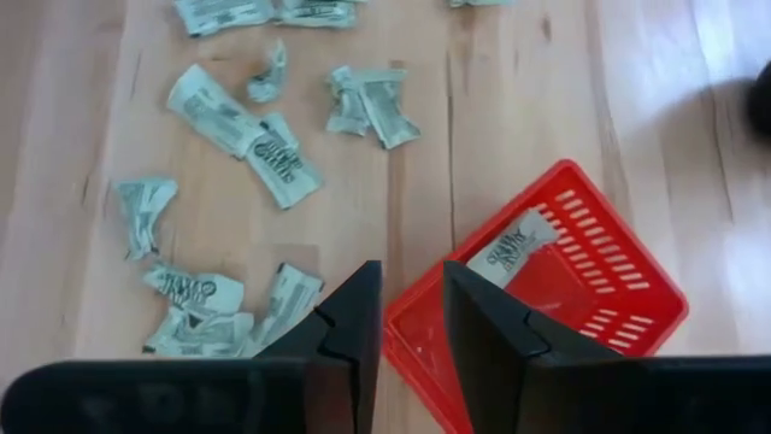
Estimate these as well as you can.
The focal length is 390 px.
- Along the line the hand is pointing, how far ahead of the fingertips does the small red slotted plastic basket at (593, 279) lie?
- Approx. 13.5 cm.
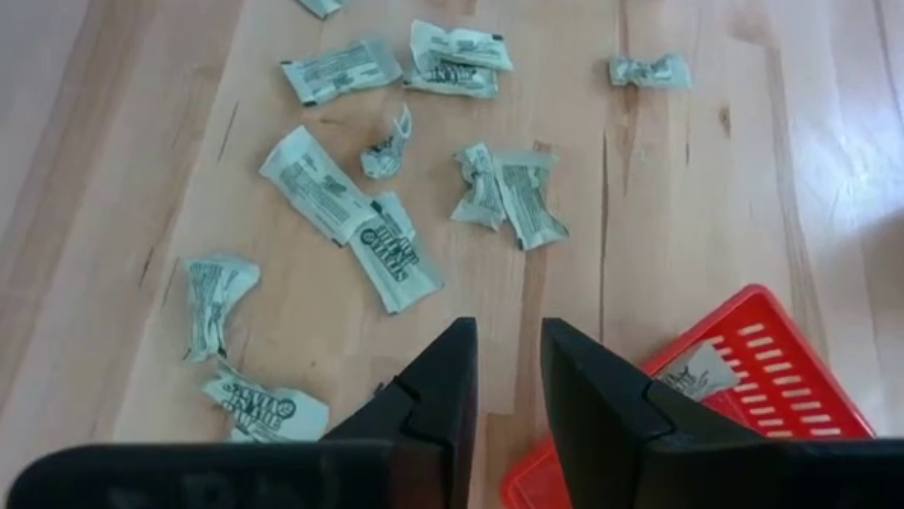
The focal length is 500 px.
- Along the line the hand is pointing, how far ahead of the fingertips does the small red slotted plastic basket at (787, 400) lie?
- Approx. 10.2 cm.
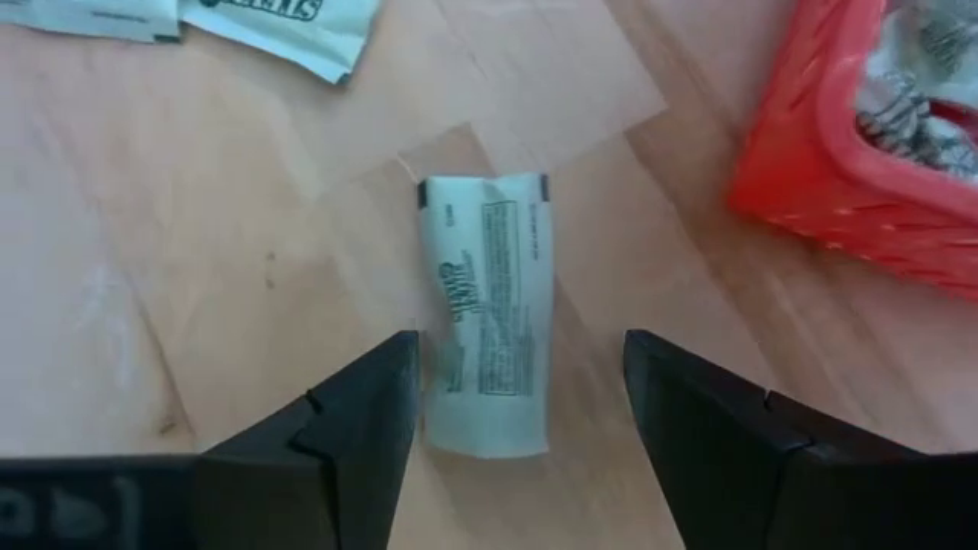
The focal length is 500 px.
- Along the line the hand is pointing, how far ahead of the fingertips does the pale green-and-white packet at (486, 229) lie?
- Approx. 1.2 cm.
